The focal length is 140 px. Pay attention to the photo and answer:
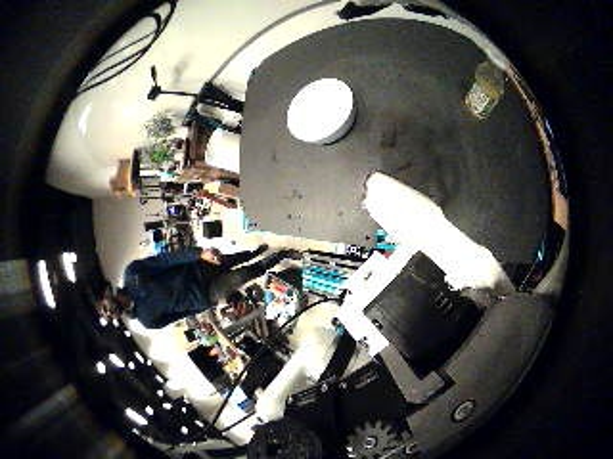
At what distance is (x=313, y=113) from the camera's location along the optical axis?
1.190 ft

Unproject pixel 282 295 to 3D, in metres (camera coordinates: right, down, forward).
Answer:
(-0.214, 0.689, 1.350)

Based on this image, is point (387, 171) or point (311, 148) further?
point (311, 148)

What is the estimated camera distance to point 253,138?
0.535 metres

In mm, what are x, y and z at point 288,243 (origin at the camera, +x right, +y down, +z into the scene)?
(-190, 214, 1725)

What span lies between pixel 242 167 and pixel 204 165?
73.5cm

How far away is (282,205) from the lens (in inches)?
19.16

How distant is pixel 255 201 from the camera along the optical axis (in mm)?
564

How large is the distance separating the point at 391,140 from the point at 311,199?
26.5cm

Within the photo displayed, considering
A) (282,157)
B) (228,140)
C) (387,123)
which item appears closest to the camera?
(387,123)

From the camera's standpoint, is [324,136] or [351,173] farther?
[351,173]

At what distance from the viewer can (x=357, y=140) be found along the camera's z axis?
32.5 cm

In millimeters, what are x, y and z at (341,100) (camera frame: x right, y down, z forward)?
(100, -335, 304)

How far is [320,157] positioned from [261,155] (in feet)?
0.853

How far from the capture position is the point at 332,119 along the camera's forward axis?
0.338 meters

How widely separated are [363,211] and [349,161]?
0.132 m

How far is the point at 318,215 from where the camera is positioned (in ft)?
1.357

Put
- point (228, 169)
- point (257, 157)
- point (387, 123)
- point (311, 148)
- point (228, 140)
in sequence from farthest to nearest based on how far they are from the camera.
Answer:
point (228, 169) > point (228, 140) > point (257, 157) > point (311, 148) > point (387, 123)

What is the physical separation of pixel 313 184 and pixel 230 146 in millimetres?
869

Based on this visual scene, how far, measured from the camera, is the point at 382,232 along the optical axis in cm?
33.1

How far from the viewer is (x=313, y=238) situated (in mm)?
434

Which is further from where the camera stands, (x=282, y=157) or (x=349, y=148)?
(x=282, y=157)
